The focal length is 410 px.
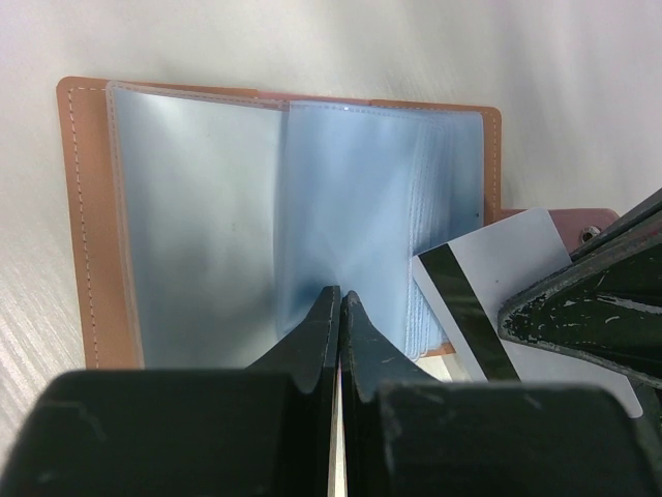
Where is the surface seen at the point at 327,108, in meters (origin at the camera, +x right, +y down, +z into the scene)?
(-0.003, -0.048, 0.138)

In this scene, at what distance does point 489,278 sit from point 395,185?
4.7cm

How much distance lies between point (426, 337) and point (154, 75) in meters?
0.138

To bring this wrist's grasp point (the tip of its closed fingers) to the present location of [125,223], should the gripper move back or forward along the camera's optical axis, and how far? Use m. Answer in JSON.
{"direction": "back", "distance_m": 0.020}

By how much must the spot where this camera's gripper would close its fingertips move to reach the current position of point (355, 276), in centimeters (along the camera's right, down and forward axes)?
(0.6, -0.9, 0.2)

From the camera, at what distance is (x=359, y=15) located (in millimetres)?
148

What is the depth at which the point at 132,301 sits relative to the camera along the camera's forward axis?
0.436ft

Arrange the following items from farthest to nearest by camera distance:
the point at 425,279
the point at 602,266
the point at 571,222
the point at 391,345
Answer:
the point at 571,222 → the point at 425,279 → the point at 602,266 → the point at 391,345

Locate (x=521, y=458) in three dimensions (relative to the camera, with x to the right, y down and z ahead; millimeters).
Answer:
(14, 15, 30)

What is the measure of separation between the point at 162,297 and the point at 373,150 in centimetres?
8.8

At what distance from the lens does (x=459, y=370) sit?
0.595 ft

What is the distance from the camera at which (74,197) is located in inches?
4.99

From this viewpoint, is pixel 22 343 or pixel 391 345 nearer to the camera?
pixel 391 345

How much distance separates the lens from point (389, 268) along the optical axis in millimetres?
155

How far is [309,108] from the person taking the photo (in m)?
0.137

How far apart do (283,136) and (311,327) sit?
6.9 cm

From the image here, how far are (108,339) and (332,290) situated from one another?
7.7 cm

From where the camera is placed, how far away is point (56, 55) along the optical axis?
0.121 m

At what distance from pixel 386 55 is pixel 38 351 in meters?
0.159

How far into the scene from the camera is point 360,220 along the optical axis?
0.484 ft

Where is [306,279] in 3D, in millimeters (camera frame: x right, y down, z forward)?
(-11, 11, 146)

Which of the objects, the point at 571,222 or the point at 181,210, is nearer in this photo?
the point at 181,210

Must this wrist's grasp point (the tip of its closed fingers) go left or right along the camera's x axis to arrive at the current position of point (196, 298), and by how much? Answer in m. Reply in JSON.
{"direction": "left", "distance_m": 0.049}

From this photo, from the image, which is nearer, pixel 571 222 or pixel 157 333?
pixel 157 333

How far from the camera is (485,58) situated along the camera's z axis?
0.166 metres

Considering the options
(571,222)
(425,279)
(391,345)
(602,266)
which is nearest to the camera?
(391,345)

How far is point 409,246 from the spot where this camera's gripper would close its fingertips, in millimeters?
34
